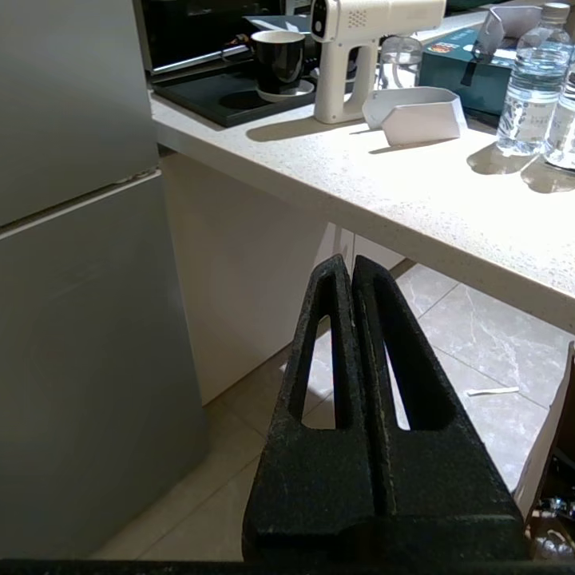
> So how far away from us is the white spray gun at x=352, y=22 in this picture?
Relative to the camera, the white spray gun at x=352, y=22 sits at a depth of 72.1 centimetres.
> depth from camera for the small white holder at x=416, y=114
The z-distance from the camera to the small white holder at x=416, y=114 is 71.7 centimetres.
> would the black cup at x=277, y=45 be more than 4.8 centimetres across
yes
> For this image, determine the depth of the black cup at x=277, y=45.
Along the camera's viewing axis, the black cup at x=277, y=45 is 80.6 centimetres out.
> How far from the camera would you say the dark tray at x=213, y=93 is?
The depth of the dark tray at x=213, y=93 is 88.1 centimetres.
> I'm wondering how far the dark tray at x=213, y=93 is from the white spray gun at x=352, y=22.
The distance of the white spray gun at x=352, y=22 from the dark tray at x=213, y=93 is about 27.7 centimetres.
